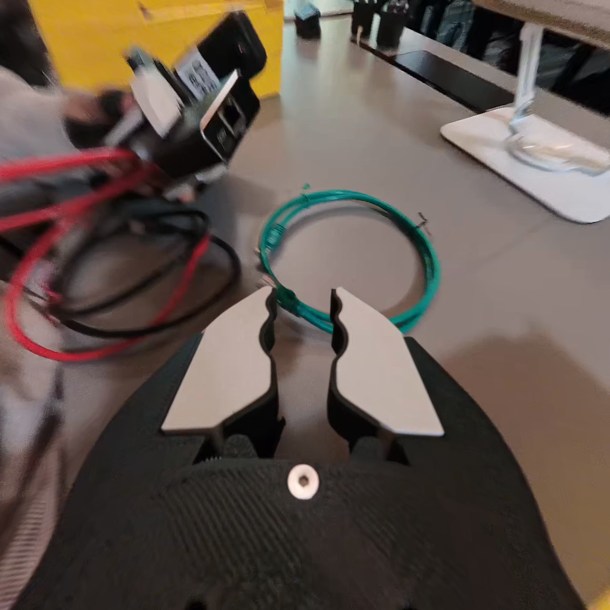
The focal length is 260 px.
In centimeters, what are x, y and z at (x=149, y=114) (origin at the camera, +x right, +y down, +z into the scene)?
(-9.4, -11.4, 15.4)

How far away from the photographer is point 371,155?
334 mm

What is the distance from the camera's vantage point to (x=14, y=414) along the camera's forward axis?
7.29 inches

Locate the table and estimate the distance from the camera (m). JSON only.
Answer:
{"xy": [362, 139], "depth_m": 0.352}

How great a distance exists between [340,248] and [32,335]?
10.67 inches

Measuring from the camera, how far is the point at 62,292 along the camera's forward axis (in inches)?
8.37

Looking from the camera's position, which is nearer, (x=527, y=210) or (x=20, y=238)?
(x=527, y=210)

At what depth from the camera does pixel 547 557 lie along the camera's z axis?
45mm

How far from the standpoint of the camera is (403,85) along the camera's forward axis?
0.447m

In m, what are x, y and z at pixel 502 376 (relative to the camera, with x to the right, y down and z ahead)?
(0.146, 0.052, 0.189)

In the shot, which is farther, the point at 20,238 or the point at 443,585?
the point at 20,238

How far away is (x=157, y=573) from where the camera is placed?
0.129ft

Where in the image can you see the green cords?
[425,250]

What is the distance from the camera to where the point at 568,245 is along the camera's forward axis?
25.8 centimetres

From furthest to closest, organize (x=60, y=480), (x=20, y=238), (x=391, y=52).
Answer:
(x=20, y=238), (x=391, y=52), (x=60, y=480)

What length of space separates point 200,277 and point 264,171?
0.167m

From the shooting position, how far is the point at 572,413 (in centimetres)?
17.7

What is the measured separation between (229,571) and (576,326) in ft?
0.961

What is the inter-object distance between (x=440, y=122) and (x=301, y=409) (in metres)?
0.451
